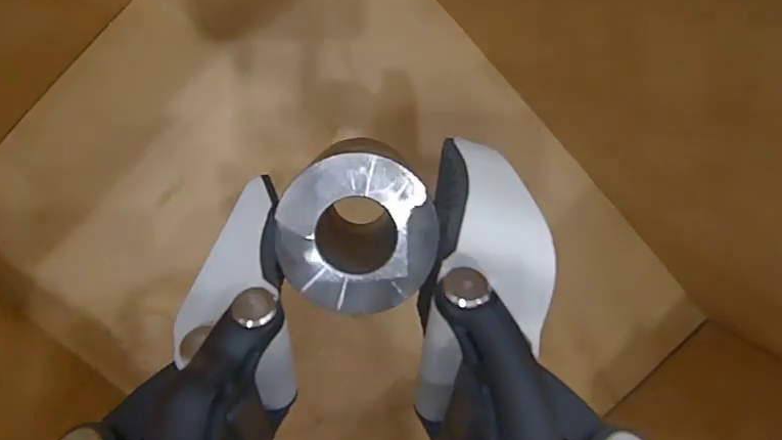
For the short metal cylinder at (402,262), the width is 37 mm.
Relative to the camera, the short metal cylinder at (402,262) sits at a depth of 110 mm.
